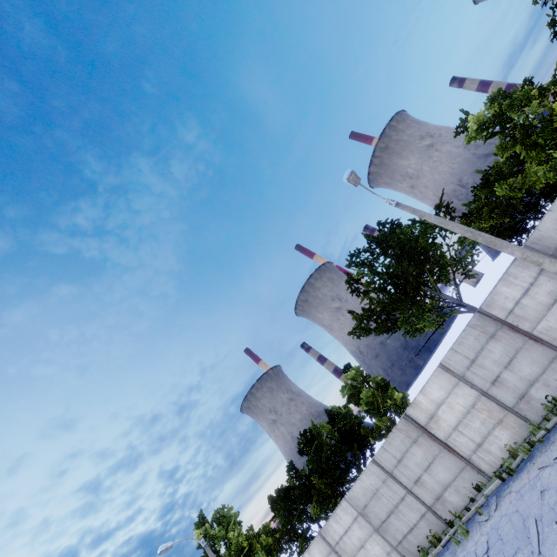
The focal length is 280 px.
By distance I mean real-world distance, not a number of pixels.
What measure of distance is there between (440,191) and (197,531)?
296ft

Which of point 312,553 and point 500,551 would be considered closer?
point 500,551

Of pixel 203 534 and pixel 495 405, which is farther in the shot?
pixel 203 534

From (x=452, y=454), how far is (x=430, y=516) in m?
3.14

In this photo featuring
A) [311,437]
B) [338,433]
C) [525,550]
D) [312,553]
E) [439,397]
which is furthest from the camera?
[338,433]

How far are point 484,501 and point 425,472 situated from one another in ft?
7.38

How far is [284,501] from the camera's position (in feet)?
66.4

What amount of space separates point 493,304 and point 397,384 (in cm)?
7576

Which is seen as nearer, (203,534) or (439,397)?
(439,397)

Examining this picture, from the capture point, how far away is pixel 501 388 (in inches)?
440

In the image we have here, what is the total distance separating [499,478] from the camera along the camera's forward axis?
10438 mm

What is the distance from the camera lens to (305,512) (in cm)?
1975

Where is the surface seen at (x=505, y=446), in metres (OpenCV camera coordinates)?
(9.04, 6.68, 11.10)

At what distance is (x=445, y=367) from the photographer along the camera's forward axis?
12188mm

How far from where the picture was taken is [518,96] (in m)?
11.9

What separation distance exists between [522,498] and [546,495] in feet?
3.11

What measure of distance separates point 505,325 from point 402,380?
73969 mm

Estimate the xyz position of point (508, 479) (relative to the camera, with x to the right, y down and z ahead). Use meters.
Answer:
(8.46, 7.40, 10.23)

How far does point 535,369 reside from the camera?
1066 centimetres

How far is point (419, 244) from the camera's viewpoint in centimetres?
1825

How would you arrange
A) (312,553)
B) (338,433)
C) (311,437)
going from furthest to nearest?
(338,433) → (311,437) → (312,553)

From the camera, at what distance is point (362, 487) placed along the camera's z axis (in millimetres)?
13914

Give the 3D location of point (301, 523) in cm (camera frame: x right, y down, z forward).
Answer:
(156, 1655, 1881)
